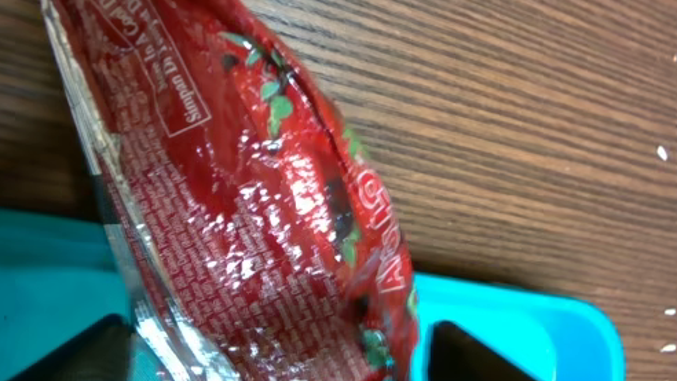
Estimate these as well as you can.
For alignment with the red shiny snack wrapper, how should the TCP move across and up or down in its own frame? Measure in inches. Positive means right and up.
-0.3, 1.8
